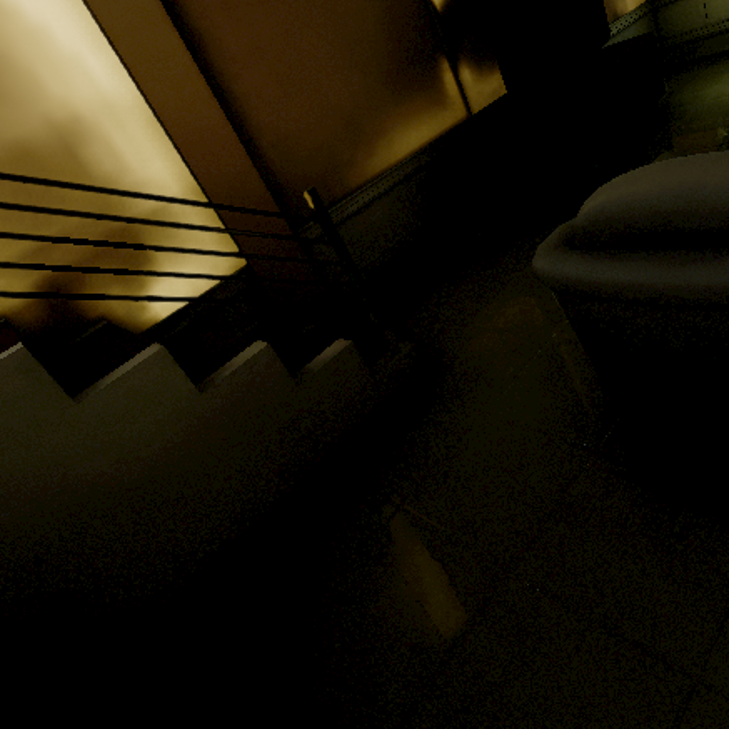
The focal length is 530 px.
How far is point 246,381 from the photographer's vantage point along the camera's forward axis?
6.42 feet

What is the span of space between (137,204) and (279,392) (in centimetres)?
127

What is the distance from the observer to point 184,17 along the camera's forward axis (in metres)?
2.55

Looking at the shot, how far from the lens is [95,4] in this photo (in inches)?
90.8

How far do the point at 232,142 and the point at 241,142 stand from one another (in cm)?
8

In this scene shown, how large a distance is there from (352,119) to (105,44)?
1318 mm

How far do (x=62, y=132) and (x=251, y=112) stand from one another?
889 mm

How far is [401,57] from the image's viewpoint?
10.7 ft

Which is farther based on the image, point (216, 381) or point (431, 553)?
point (216, 381)

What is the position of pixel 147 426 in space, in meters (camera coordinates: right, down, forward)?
(-0.68, 0.19, 1.80)

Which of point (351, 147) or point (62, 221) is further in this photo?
point (351, 147)

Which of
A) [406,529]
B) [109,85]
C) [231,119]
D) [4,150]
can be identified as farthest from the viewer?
[231,119]

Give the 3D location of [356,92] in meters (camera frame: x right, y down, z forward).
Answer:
(-0.04, -1.65, 3.12)

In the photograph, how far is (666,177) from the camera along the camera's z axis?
1004mm

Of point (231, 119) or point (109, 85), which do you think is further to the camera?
point (231, 119)

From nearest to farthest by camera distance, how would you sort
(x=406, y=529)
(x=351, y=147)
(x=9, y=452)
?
(x=9, y=452)
(x=406, y=529)
(x=351, y=147)

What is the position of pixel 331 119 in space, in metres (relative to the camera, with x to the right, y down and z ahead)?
(-0.19, -1.45, 3.06)

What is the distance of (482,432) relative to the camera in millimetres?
2026

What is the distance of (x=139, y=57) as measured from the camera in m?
2.43

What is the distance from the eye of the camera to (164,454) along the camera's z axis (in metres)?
1.84

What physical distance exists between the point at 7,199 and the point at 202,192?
804 mm

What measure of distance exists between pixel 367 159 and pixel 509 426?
203 centimetres

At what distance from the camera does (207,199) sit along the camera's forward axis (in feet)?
8.99
